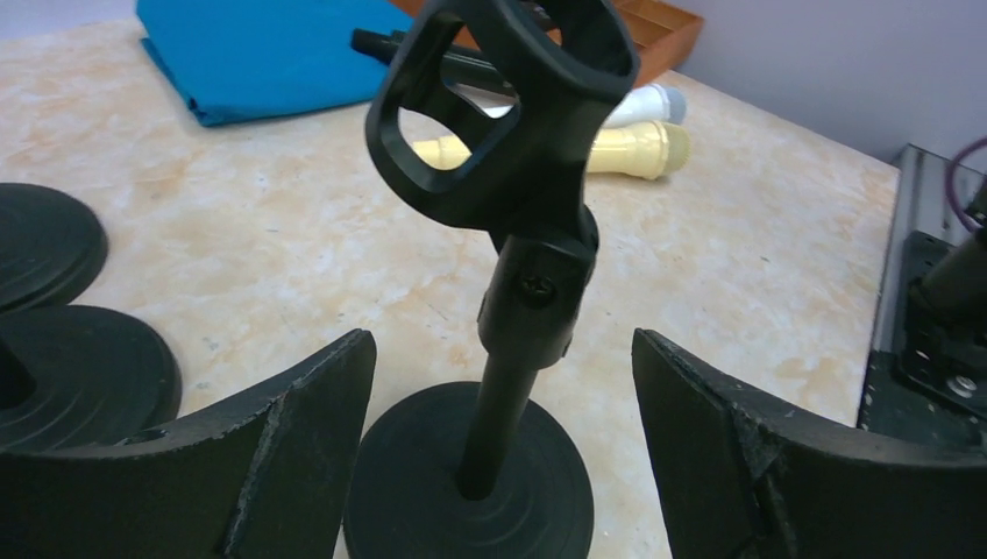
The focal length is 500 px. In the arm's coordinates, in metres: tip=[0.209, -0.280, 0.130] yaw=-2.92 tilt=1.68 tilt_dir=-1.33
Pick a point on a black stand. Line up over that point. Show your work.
Black stand: pixel (470, 488)
Spot straight below the gripper: (481, 430)
Error right in the image ≈ 0.001 m
Error up in the image ≈ -0.003 m
Image right, in the arm's axes = (cos(yaw), sin(yaw)) = (cos(-2.92), sin(-2.92)) = (-0.976, -0.220)
Image up, in the arm's axes = (-sin(yaw), cos(yaw)) = (0.220, -0.976)
Move = error right * image right + error up * image up = 0.001 * (-0.976, -0.220) + (-0.003) * (0.220, -0.976) = (-0.002, 0.003) m
Goal = tip + move = (0.209, -0.280) + (-0.002, 0.003) = (0.207, -0.277) m
Distance to move = sqrt((-0.002)^2 + 0.003^2) = 0.004 m
Lined up to begin with (within 0.02 m)? 0.004 < 0.02, so yes
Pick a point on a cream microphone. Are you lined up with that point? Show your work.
Cream microphone: pixel (643, 150)
Spot straight below the gripper: (481, 430)
Error right in the image ≈ 0.128 m
Error up in the image ≈ 0.279 m
Image right, in the arm's axes = (cos(yaw), sin(yaw)) = (cos(-2.92), sin(-2.92)) = (-0.976, -0.220)
Image up, in the arm's axes = (-sin(yaw), cos(yaw)) = (0.220, -0.976)
Move = error right * image right + error up * image up = 0.128 * (-0.976, -0.220) + 0.279 * (0.220, -0.976) = (-0.064, -0.300) m
Goal = tip + move = (0.209, -0.280) + (-0.064, -0.300) = (0.145, -0.580) m
Distance to move = sqrt((-0.064)^2 + (-0.300)^2) = 0.307 m
Lined up (within 0.02 m)? 0.307 >= 0.02, so no
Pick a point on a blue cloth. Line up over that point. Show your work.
Blue cloth: pixel (255, 57)
Spot straight below the gripper: (481, 430)
Error right in the image ≈ -0.204 m
Error up in the image ≈ 0.345 m
Image right, in the arm's axes = (cos(yaw), sin(yaw)) = (cos(-2.92), sin(-2.92)) = (-0.976, -0.220)
Image up, in the arm's axes = (-sin(yaw), cos(yaw)) = (0.220, -0.976)
Move = error right * image right + error up * image up = -0.204 * (-0.976, -0.220) + 0.345 * (0.220, -0.976) = (0.275, -0.292) m
Goal = tip + move = (0.209, -0.280) + (0.275, -0.292) = (0.484, -0.572) m
Distance to move = sqrt(0.275^2 + (-0.292)^2) = 0.401 m
Lined up to begin with (within 0.02 m)? 0.401 >= 0.02, so no
